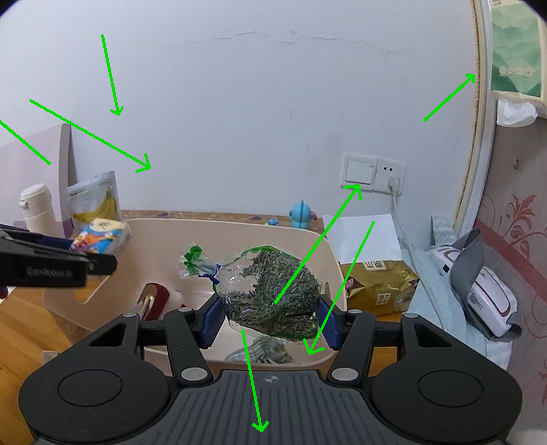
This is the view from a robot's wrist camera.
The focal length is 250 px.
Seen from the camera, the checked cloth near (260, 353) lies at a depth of twenty-five centimetres.
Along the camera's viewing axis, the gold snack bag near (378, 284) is thirty-one centimetres out.
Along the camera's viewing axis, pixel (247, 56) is forty-seven centimetres out.
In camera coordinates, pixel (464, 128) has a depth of fifty-one centimetres.
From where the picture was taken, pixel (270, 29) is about forty-four centimetres away.
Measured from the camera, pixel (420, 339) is eight centimetres away.
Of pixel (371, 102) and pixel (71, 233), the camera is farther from pixel (71, 233).
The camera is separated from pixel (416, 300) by thirty-seven centimetres.
